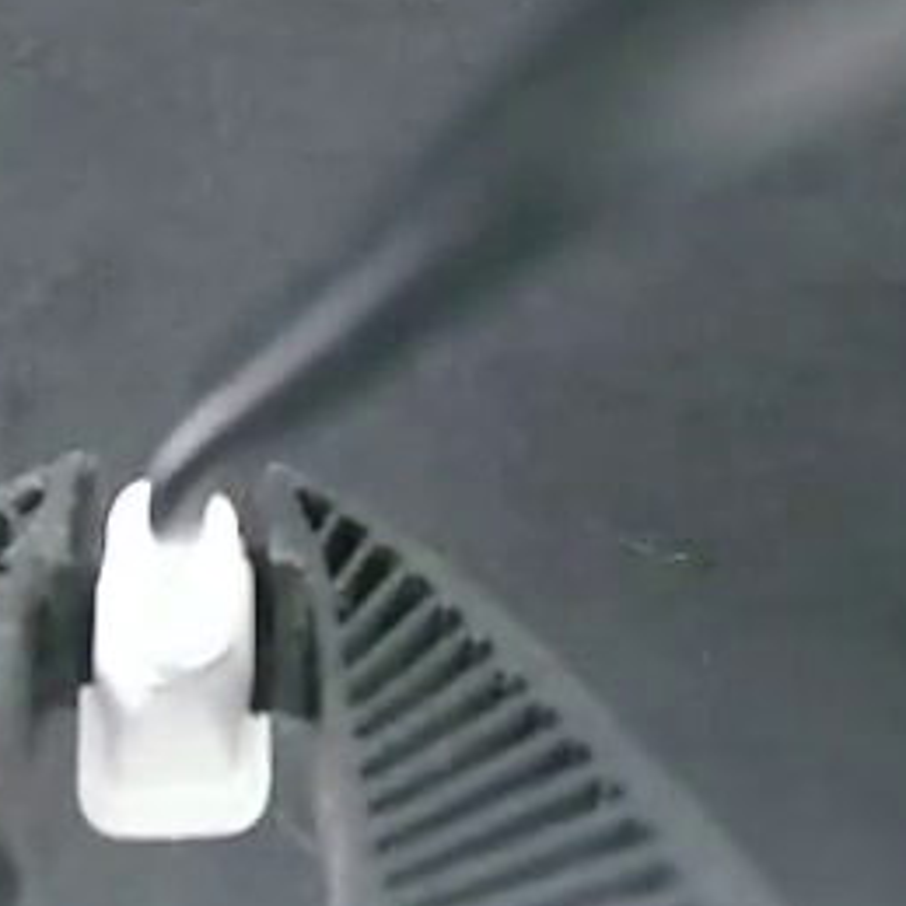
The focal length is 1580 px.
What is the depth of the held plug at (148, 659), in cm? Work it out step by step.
True size: about 1.2 cm
Edge pixels: (92, 659), (253, 659)
Size in pixels = 253 - 92 = 161 px
Depth = focal length * true size / size in pixels = 1580 * 1.2 / 161 = 11.8 cm
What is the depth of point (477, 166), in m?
0.23
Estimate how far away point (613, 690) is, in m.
0.21
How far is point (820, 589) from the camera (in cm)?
20.8
